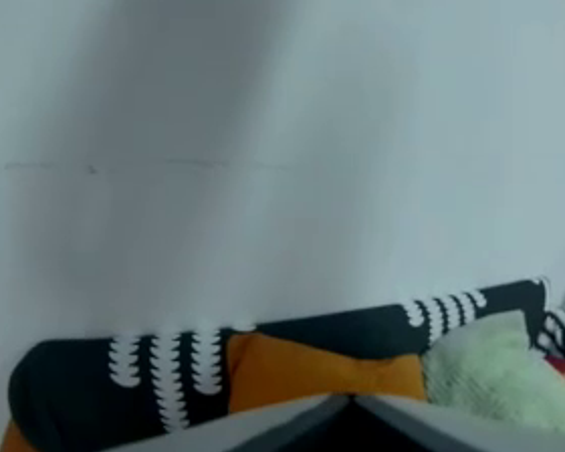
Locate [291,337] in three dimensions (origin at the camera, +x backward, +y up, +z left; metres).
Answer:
(-0.594, -0.227, -0.015)

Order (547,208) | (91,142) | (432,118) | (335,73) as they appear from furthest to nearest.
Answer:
1. (547,208)
2. (432,118)
3. (335,73)
4. (91,142)

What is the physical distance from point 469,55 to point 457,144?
0.203m

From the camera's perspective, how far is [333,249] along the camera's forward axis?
1.968ft

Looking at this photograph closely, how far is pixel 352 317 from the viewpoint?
646 mm

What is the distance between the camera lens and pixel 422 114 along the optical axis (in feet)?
1.844

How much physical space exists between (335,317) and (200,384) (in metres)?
0.308

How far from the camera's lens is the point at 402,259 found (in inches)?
26.38

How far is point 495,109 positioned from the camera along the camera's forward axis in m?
0.619

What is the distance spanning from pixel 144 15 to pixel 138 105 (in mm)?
126

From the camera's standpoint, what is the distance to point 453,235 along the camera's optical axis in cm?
70.0

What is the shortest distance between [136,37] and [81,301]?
40.7 cm

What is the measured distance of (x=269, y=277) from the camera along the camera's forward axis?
0.573 meters

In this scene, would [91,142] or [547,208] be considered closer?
[91,142]

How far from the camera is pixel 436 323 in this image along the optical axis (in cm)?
68.5

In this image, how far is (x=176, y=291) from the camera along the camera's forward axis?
0.521 m

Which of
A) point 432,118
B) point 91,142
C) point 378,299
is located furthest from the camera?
point 378,299

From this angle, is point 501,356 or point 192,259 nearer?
point 192,259

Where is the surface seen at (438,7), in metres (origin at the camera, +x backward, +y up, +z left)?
(-0.491, 0.448, -0.292)

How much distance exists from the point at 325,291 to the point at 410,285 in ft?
0.790

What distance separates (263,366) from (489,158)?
71.8 cm

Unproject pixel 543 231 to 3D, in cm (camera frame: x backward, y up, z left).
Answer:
(-87.0, -0.4, -94.6)
